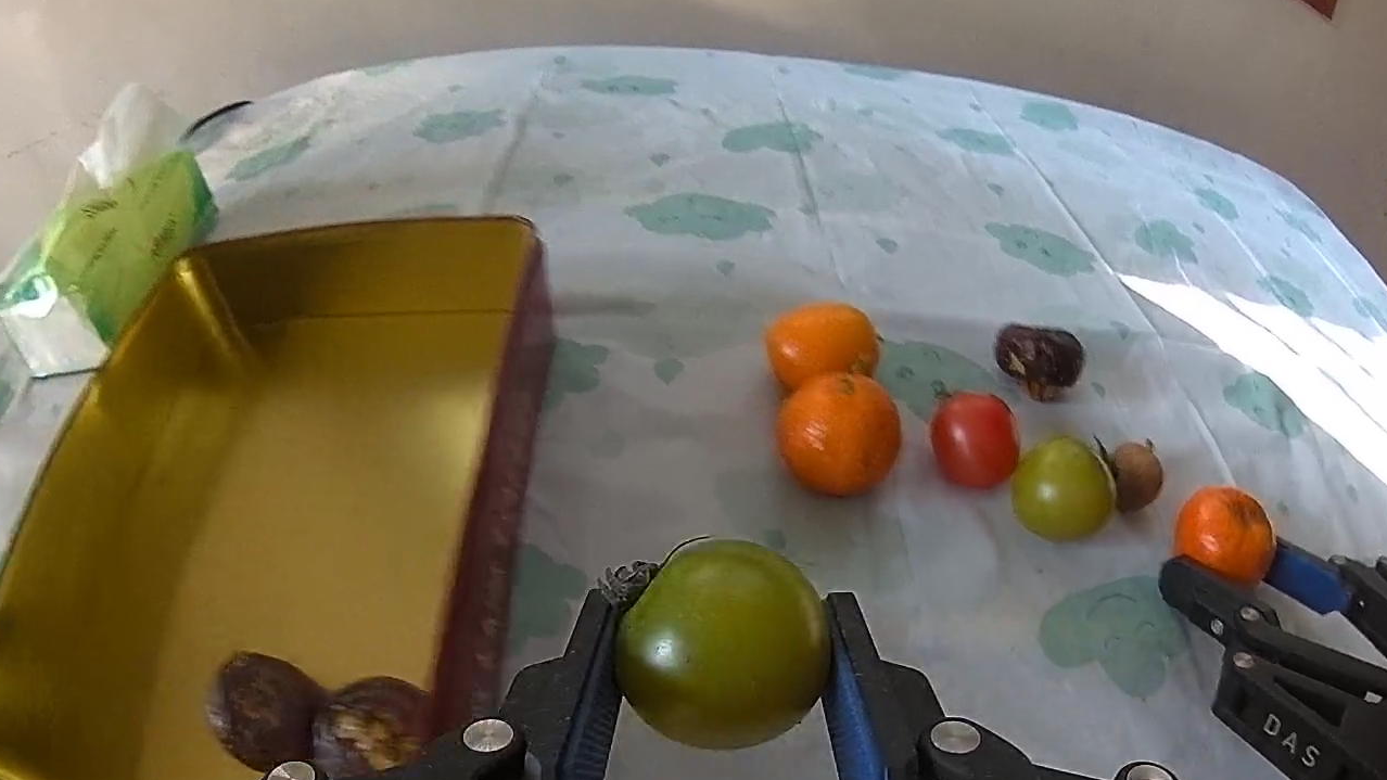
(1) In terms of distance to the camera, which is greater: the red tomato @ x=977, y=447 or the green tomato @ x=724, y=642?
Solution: The red tomato
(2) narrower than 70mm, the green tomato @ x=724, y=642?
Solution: Yes
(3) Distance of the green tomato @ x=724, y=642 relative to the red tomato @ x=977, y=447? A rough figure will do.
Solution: 14cm
